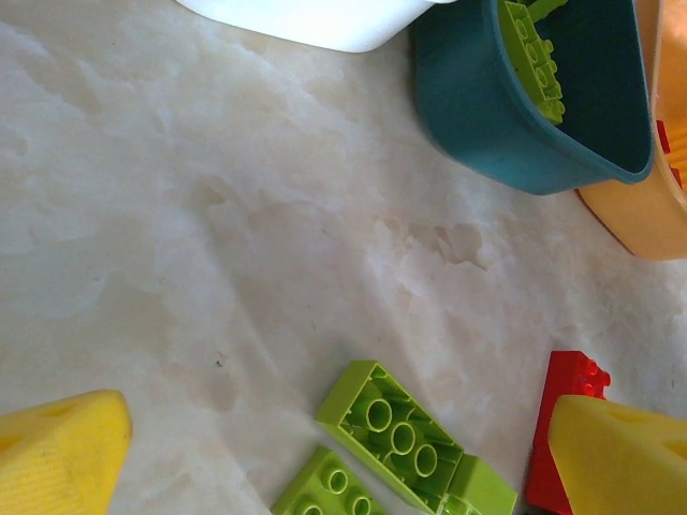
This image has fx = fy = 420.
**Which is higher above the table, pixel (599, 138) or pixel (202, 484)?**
pixel (599, 138)

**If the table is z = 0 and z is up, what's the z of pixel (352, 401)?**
0.02 m

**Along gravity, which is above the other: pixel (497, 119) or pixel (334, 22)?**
pixel (497, 119)

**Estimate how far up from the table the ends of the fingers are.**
0.08 m

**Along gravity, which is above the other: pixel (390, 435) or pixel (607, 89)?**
pixel (607, 89)

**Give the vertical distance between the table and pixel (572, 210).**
0.00 m

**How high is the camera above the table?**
0.17 m

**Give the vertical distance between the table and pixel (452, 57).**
0.04 m

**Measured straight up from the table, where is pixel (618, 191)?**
0.03 m

